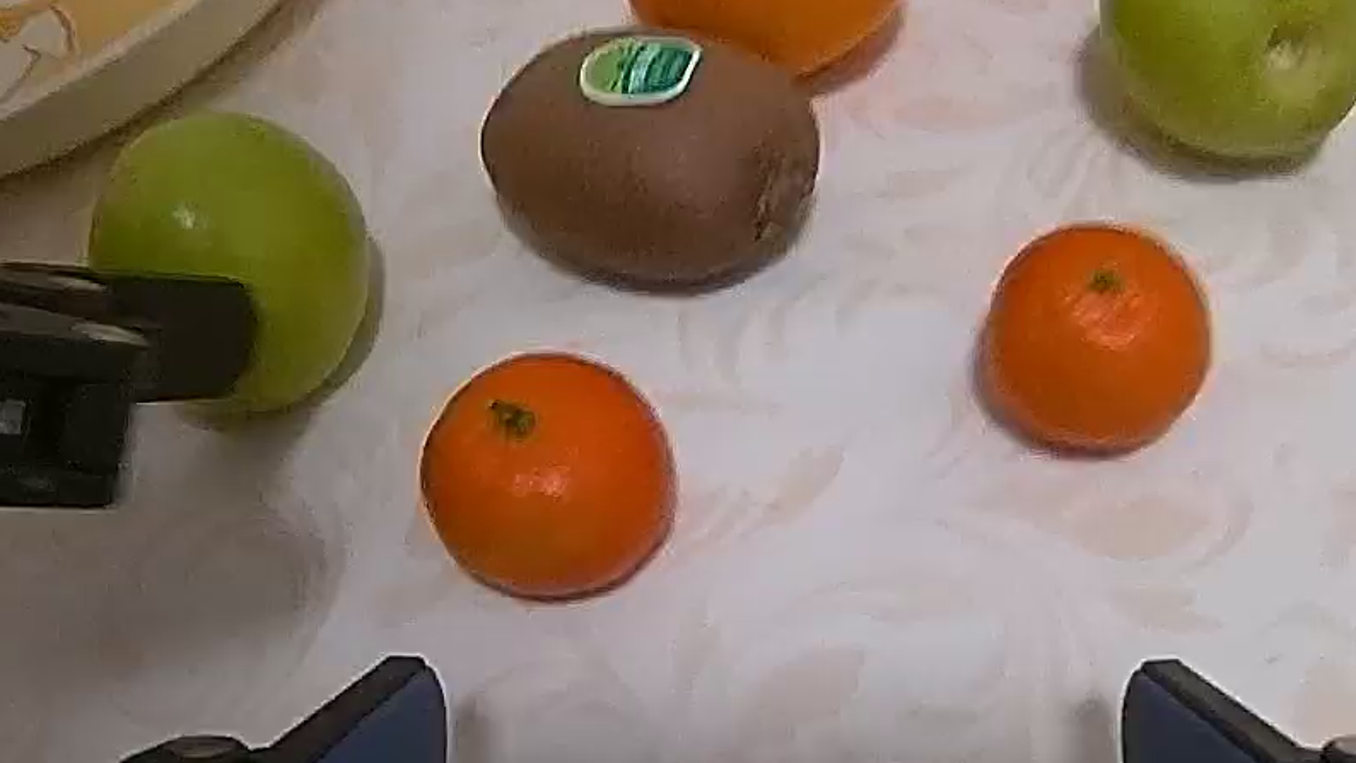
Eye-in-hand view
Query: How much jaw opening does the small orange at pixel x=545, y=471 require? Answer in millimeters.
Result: 39 millimeters
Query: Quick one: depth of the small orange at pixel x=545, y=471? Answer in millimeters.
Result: 187 millimeters
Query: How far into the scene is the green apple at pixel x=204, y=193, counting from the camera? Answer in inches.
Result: 8.0 inches
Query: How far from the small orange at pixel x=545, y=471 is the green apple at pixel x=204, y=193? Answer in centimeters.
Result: 8.1 centimeters
